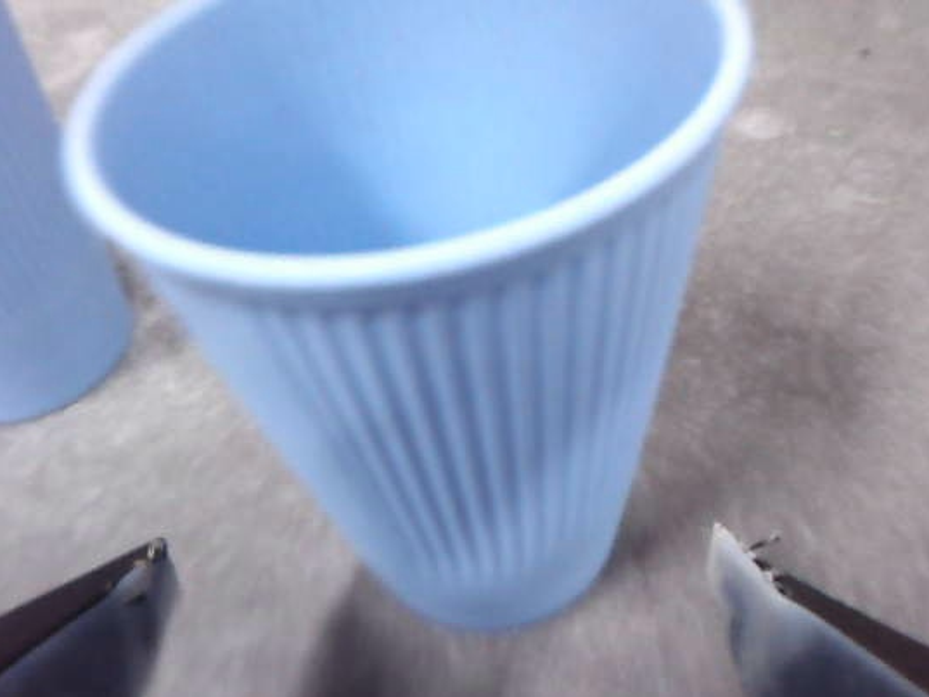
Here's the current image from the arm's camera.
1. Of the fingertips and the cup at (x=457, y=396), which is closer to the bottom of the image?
The fingertips.
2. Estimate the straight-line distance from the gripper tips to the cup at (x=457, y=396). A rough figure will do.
About 5 centimetres.
